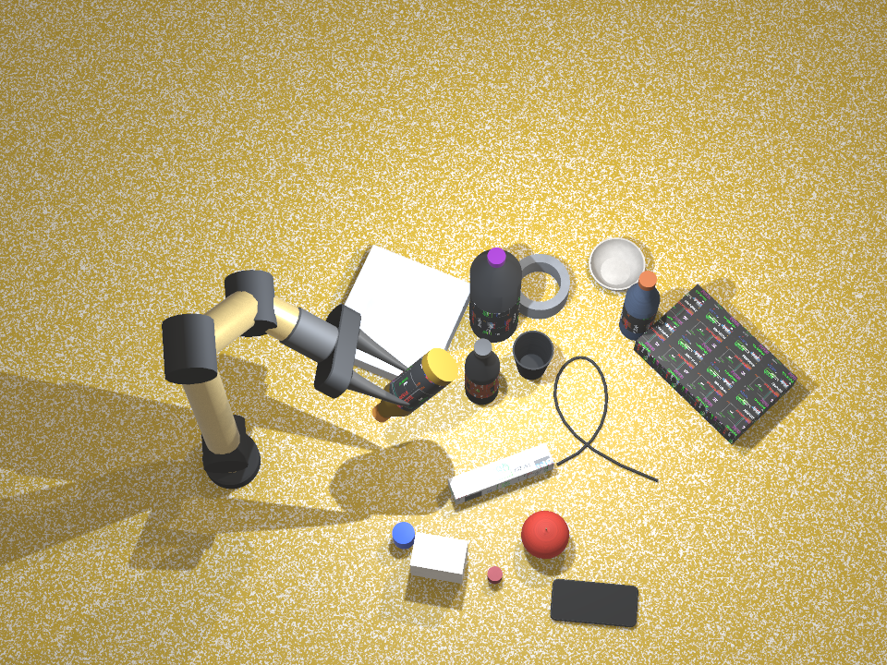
What's the distance from my viewpoint to the bottle @ (639, 307)?
A. 10.1 feet B. 4.9 feet
A.
What's the distance from my viewpoint to the cylinder @ (494, 574)?
A. 10.1 feet B. 15.2 feet
A.
What's the distance from my viewpoint to the box @ (501, 474)?
A. 22.3 feet B. 10.2 feet
B.
What's the distance from my viewpoint to the spot at (742, 429)?
A. 10.2 feet B. 28.3 feet C. 17.0 feet D. 6.1 feet
A.
What's the distance from my viewpoint to the spot at (540, 473)?
A. 15.8 feet B. 4.4 feet C. 6.7 feet D. 10.3 feet
D.
What's the distance from my viewpoint to the spot at (759, 410)?
A. 15.4 feet B. 10.3 feet
B.
I'd like the distance from the camera to the spot at (145, 116).
A. 43.0 feet B. 21.9 feet C. 5.6 feet D. 11.1 feet
D.
